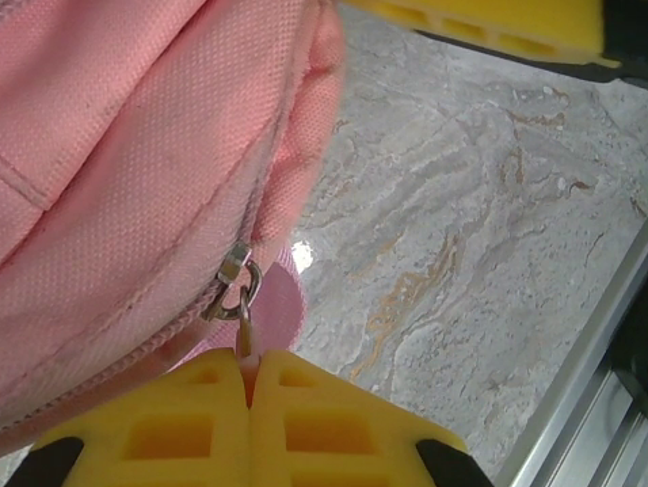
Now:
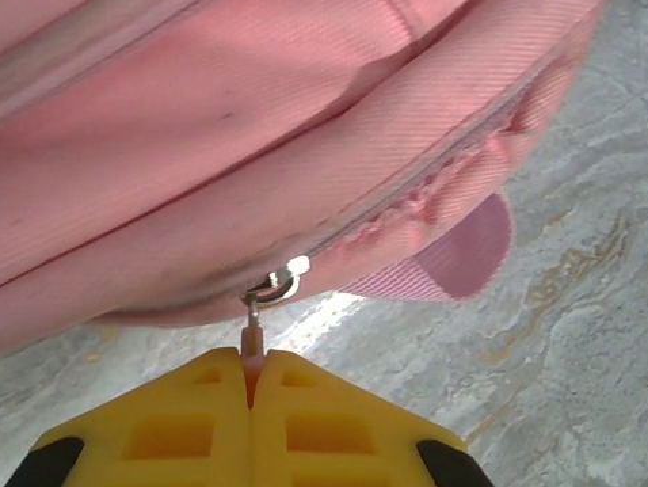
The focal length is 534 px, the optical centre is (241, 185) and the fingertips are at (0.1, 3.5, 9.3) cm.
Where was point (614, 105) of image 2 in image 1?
[432, 129]
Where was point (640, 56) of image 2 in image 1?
[450, 80]
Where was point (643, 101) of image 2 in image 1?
[457, 122]
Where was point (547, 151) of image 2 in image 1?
[372, 182]
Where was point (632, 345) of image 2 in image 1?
[471, 353]
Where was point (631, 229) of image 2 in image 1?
[459, 245]
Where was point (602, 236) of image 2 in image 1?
[433, 256]
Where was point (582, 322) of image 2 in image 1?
[423, 341]
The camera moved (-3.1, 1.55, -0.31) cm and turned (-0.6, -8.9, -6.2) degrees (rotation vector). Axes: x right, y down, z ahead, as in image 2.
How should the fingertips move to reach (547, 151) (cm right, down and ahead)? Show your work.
Same point in image 1: (372, 182)
Lens distortion: small
Without the rotation = (372, 182) rotated by (0.6, 8.9, 6.2) degrees = (464, 196)
Parallax in x = 464 − 547 = -83 px
Pixels from centre = 464 − 241 = 223 px
Depth = (focal length × move right − pixels from centre × move ahead) ÷ parallax = (534 × (-3.1) − 223 × (-0.31)) ÷ (-83) = (-1655.4 − (-69.13)) ÷ (-83) = -1586.27 ÷ (-83) = 19.1 cm
Right of the camera = (x − centre x) × depth ÷ focal length = (547 − 241) × 19.1 ÷ 534 = 10.9 cm
Down from the camera = (y − centre y) × depth ÷ focal length = (151 − 185) × 19.1 ÷ 534 = -1.2 cm
Offset = (right, down, depth) − fingertips = (10.9, -1.2, 19.1) − (0.1, 3.5, 9.3) = (10.8, -4.7, 9.8) cm
Would the fingertips close on that exact spot? no
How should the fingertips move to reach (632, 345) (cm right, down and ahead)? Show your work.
Same point in image 1: (471, 353)
Lens distortion: small
Without the rotation = (471, 353) rotated by (0.6, 8.9, 6.2) degrees = (554, 391)
Parallax in x = 554 − 632 = -78 px
Pixels from centre = 554 − 241 = 313 px
Depth = (focal length × move right − pixels from centre × move ahead) ÷ parallax = (534 × (-3.1) − 313 × (-0.31)) ÷ (-78) = (-1655.4 − (-97.03)) ÷ (-78) = -1558.37 ÷ (-78) = 20.0 cm
Right of the camera ≈ 14.9 cm
Down from the camera ≈ 6.1 cm
Offset = (right, down, depth) − fingertips = (14.9, 6.1, 20.0) − (0.1, 3.5, 9.3) = (14.8, 2.6, 10.7) cm
Would the fingertips close on that exact spot? no
